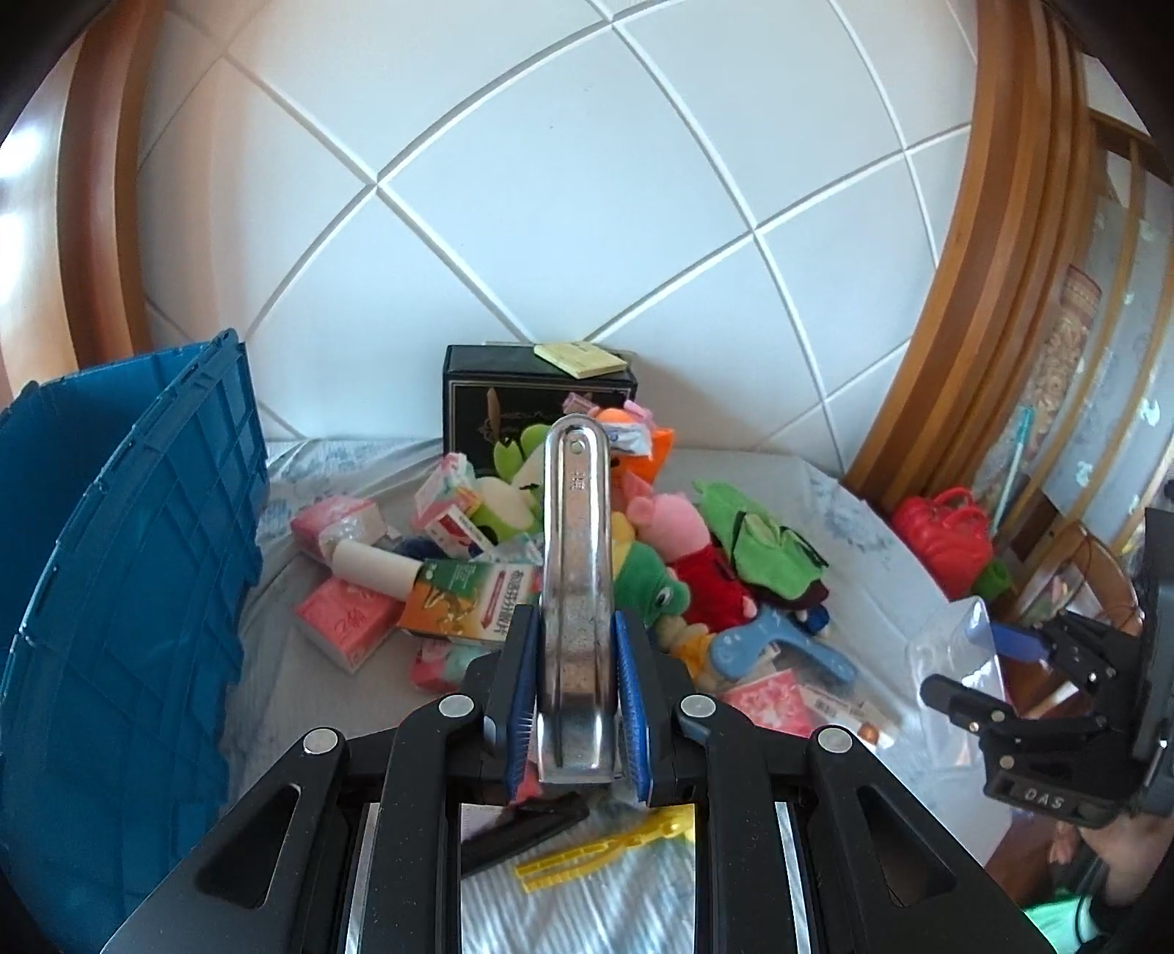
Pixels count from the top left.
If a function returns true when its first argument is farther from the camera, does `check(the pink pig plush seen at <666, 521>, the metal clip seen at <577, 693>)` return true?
Yes.
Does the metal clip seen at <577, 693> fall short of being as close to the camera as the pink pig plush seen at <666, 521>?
No.
